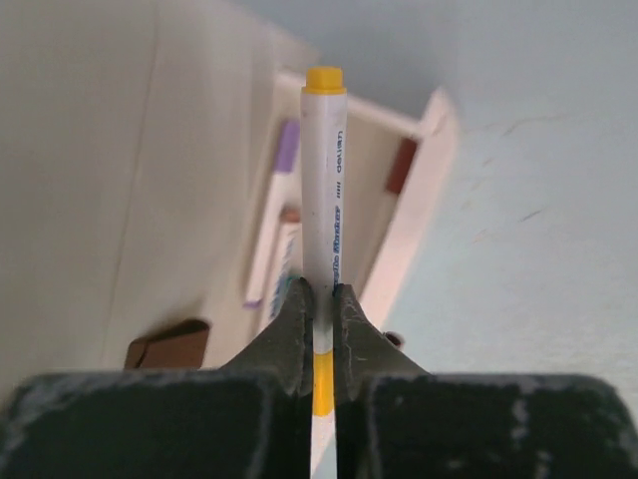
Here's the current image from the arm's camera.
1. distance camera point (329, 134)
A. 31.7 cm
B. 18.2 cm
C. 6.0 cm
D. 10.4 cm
D.
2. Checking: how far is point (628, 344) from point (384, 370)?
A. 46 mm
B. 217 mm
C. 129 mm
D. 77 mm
B.
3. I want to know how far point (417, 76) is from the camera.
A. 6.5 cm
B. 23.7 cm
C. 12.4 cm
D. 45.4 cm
B.
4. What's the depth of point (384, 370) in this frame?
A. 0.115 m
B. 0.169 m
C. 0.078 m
C.
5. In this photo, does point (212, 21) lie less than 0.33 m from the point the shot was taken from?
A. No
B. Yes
B.
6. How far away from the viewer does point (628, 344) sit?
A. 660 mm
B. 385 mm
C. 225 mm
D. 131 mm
C.
